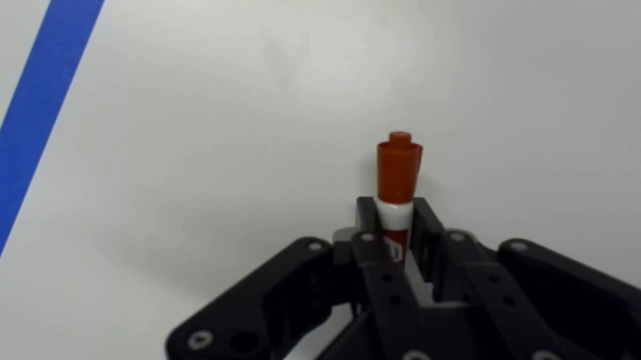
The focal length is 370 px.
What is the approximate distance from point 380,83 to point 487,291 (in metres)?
0.12

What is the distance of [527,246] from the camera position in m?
0.12

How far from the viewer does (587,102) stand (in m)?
0.18

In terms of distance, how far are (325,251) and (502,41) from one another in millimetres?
142

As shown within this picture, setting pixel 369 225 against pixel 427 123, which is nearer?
pixel 369 225

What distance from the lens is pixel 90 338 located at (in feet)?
0.64

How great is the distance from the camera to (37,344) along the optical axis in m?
0.19

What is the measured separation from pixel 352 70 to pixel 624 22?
0.448ft

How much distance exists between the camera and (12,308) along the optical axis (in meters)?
0.19

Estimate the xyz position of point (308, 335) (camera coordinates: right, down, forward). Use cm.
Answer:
(-0.8, 8.1, 19.3)

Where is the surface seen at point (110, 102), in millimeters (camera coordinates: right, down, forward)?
(-105, -39, 183)

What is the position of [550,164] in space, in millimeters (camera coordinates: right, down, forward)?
(116, -9, 188)

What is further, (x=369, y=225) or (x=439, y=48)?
(x=439, y=48)

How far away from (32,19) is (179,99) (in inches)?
3.13

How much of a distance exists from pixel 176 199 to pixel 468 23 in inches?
6.71

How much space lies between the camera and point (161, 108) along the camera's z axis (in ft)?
0.60

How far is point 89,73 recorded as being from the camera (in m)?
0.18

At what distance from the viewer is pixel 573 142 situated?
18.7 cm

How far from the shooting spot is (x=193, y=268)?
7.52 inches

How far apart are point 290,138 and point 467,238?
0.320 feet
